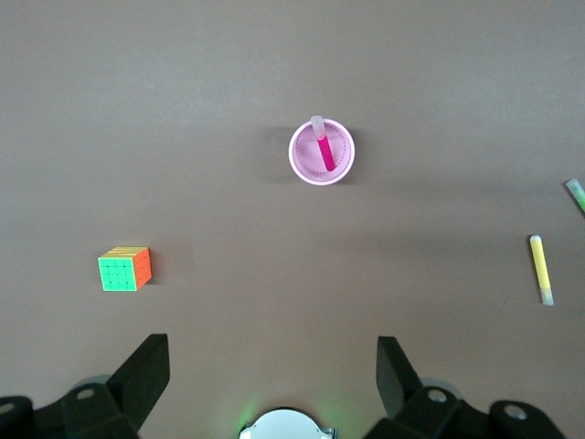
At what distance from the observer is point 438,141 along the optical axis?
1.842ft

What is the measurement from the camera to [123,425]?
8.6 cm

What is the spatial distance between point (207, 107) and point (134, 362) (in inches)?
19.98

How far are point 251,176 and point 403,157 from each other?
249 mm

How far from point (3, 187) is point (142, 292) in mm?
301

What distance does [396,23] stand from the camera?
0.522 meters

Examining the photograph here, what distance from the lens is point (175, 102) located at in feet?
1.864

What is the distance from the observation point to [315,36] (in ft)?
1.747

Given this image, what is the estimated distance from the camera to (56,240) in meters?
0.638

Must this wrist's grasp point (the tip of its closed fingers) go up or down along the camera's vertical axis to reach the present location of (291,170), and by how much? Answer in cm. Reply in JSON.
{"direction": "up", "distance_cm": 14.9}

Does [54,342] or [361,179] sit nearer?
[361,179]

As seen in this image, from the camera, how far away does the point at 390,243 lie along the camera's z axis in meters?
0.607

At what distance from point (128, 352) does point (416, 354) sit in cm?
55.3

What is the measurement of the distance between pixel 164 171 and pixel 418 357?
1.851 feet

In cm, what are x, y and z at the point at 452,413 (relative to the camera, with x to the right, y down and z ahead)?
(4.4, 5.3, 9.8)

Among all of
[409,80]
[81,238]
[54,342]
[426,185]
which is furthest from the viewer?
[54,342]

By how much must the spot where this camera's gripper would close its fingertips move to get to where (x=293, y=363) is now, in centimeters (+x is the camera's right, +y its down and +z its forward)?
(0.8, 20.5, 51.1)

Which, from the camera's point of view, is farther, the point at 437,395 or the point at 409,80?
the point at 409,80

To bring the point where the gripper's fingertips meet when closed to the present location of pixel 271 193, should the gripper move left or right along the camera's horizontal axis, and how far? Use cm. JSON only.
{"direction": "left", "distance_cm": 2.8}

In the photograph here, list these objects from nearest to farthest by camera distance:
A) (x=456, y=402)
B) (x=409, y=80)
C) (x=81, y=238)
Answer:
(x=456, y=402) < (x=409, y=80) < (x=81, y=238)

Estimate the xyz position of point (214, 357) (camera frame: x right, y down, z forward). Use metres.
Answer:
(-0.156, 0.258, 0.682)

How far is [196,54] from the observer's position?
54.8cm

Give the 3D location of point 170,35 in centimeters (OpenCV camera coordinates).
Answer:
(-19.3, -29.1, 54.3)

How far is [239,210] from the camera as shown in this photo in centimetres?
60.7

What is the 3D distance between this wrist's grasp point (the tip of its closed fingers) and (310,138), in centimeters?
44.3

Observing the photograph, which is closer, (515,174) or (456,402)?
(456,402)

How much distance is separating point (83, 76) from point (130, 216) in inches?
9.31
